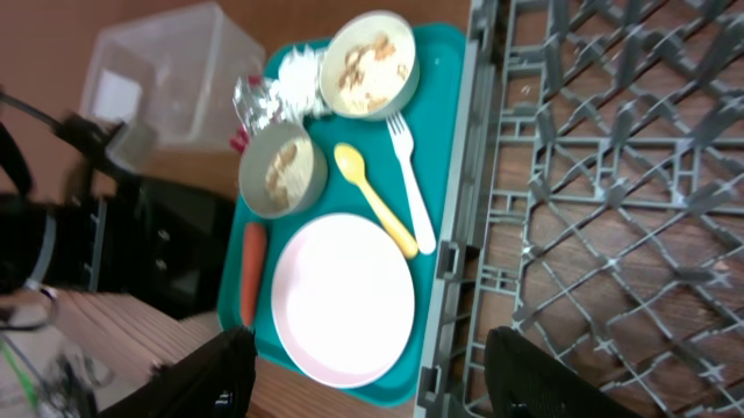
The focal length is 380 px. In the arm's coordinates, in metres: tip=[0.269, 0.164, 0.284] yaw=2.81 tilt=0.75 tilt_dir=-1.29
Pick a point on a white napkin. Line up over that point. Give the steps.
White napkin: at (300, 76)
Going straight down, the gripper lands at: (515, 292)
Offset right in the image ≈ -0.231 m
Offset up in the image ≈ 0.251 m
Image right, in the arm's axes = (cos(yaw), sin(yaw)) = (cos(2.81), sin(2.81)) = (-0.946, 0.326)
Image up, in the arm's axes = (-sin(yaw), cos(yaw)) = (-0.326, -0.946)
Move = offset right × image right + offset up × image up = -0.231 × (-0.946, 0.326) + 0.251 × (-0.326, -0.946) = (0.137, -0.313) m
Target = tip + move = (0.269, 0.164) + (0.137, -0.313) = (0.406, -0.149) m
Distance to move = √(0.137² + (-0.313)²) = 0.342 m
Lined up before the move (within 0.02 m)? 0.342 ≥ 0.02, so no
